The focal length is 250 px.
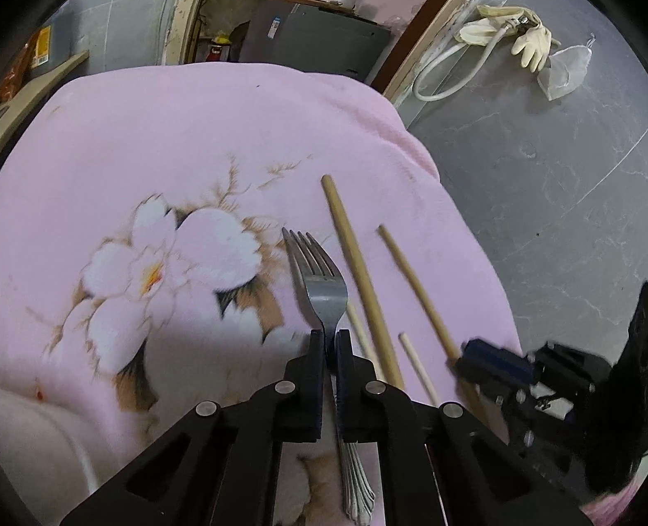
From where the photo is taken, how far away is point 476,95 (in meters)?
0.568

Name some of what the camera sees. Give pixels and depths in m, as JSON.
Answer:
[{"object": "steel fork", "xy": [321, 284], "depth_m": 0.133}]

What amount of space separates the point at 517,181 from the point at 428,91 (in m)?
0.448

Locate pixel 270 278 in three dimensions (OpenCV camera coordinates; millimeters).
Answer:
(-28, 8, 129)

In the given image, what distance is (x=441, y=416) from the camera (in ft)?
0.200

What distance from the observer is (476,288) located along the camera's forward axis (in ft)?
0.631

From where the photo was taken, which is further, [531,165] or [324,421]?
[531,165]

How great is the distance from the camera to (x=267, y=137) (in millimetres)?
184

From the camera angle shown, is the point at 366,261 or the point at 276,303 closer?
the point at 276,303

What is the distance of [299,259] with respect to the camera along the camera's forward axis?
0.457 feet

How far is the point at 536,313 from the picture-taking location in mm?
531

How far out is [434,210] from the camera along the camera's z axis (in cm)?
22.1

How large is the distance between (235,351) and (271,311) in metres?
0.027

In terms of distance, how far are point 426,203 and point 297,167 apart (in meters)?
0.124

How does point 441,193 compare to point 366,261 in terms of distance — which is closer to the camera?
point 366,261

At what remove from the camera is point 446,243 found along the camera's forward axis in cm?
20.3

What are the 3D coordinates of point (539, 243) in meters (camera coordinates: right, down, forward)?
(0.596, -0.063, 0.512)

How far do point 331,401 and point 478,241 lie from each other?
2.528ft
